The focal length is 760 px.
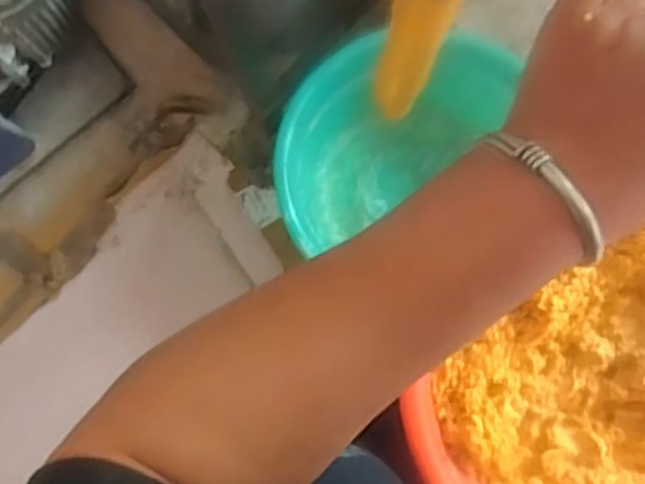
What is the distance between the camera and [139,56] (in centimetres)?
135.8

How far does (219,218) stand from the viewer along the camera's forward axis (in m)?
1.401

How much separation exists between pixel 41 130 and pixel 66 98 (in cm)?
7.8

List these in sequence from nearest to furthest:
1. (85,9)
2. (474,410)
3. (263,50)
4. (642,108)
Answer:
1. (642,108)
2. (474,410)
3. (263,50)
4. (85,9)

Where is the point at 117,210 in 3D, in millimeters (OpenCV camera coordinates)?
(-386, -60, 1413)

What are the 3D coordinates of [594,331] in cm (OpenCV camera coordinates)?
(28.1, 9.2, 80.7)

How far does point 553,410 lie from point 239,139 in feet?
2.588

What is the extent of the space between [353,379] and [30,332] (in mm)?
1249

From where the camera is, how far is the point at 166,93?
137.8 cm

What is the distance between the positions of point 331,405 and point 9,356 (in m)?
1.266

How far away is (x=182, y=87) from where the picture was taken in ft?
4.499

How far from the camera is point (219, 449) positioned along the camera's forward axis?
0.942ft

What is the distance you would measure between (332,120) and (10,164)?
0.589 meters

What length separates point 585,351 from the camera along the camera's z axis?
793mm

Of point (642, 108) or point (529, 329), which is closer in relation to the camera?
point (642, 108)

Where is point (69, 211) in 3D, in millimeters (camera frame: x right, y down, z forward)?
(-476, -58, 1405)

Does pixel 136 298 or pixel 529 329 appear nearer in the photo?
pixel 529 329

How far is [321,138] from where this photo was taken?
1.336 m

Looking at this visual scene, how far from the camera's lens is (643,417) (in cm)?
79.9

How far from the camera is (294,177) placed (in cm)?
124.7

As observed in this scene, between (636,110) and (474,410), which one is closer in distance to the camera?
(636,110)

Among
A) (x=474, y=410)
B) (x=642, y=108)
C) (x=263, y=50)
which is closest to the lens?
(x=642, y=108)

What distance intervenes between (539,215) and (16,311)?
4.247 feet
